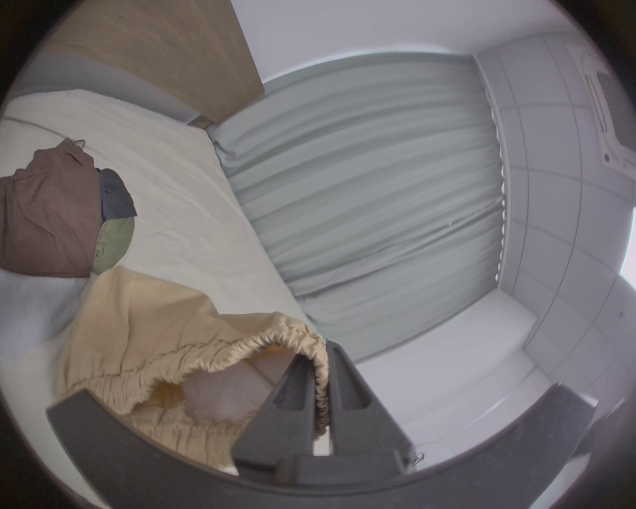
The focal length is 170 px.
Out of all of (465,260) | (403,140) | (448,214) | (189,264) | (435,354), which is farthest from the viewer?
(435,354)

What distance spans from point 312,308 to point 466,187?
183.6cm

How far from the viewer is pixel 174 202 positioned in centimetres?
49.8

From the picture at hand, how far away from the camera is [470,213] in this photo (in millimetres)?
1301

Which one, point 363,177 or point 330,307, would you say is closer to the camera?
point 363,177

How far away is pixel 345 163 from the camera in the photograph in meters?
1.07

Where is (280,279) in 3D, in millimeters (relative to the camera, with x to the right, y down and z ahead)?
(-298, 199, 1347)

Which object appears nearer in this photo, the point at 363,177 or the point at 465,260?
the point at 363,177

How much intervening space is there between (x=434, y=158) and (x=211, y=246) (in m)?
1.63

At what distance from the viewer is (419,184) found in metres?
1.18

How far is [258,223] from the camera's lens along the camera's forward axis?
1237mm

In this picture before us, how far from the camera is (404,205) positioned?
1244mm

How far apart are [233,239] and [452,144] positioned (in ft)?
5.87

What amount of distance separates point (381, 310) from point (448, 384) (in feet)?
4.08

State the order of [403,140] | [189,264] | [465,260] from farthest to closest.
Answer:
1. [465,260]
2. [403,140]
3. [189,264]

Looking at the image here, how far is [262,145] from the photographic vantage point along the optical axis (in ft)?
3.28

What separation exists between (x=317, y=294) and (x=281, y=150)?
1.20 m

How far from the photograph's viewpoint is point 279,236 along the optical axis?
1.28 m

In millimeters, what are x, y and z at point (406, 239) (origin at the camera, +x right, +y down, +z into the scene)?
(758, -132, 1370)

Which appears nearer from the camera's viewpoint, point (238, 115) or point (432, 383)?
point (238, 115)

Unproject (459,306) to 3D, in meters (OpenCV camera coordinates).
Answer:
(1.799, 0.658, 1.740)

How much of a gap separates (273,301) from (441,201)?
5.098ft

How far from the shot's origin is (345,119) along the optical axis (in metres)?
0.96
